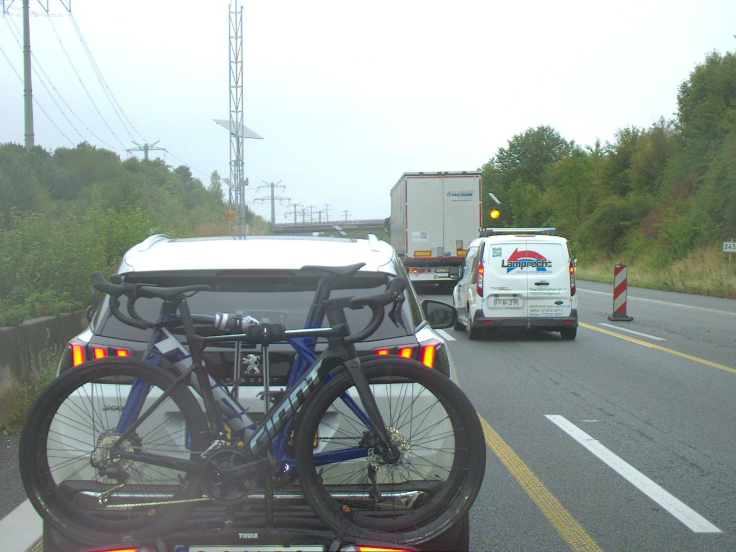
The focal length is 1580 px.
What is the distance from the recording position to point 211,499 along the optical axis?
218 inches

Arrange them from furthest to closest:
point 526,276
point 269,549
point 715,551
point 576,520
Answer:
point 526,276 → point 576,520 → point 715,551 → point 269,549

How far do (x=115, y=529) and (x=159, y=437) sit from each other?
1.36 ft

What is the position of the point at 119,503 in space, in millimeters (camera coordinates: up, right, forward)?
(-834, -920, 5822)

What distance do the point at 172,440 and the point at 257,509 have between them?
786 mm

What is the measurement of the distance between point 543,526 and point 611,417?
5.81m

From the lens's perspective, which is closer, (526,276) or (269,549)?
(269,549)

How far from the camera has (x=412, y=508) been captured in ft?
19.9

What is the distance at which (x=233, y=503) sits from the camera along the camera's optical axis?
5.52 metres

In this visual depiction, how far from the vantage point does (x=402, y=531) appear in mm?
5902

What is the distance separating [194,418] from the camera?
243 inches

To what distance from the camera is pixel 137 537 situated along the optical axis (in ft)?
18.8

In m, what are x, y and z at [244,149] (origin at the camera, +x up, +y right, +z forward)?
(5.17, -5.08, 64.68)

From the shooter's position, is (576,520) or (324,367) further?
(576,520)

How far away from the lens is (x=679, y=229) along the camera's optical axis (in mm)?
79698

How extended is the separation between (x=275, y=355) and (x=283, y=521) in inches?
23.3

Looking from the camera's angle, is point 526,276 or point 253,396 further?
point 526,276

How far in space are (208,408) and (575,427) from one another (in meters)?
7.99

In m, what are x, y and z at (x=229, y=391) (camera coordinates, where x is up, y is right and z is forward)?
(-0.44, -0.53, 6.07)

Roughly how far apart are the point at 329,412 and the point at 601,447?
6948 mm

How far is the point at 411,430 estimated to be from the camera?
6222 mm

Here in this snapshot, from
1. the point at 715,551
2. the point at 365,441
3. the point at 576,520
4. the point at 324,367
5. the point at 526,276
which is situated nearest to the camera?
the point at 324,367

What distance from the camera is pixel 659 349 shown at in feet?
78.9
